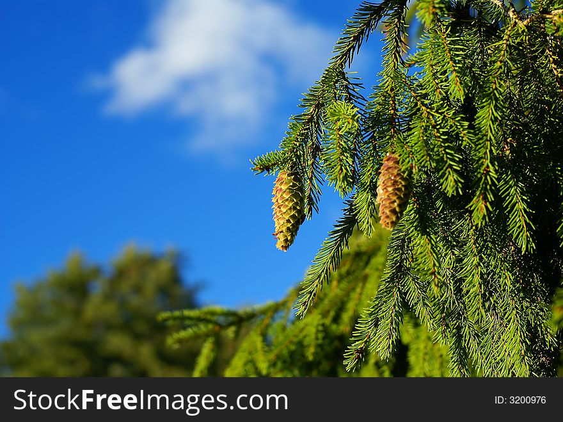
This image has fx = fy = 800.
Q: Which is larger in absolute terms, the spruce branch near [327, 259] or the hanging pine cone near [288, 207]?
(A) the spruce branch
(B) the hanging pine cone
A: (A) the spruce branch
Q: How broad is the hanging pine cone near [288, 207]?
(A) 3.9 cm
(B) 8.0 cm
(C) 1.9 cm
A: (A) 3.9 cm
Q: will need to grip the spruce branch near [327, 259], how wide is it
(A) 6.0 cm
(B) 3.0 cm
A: (B) 3.0 cm
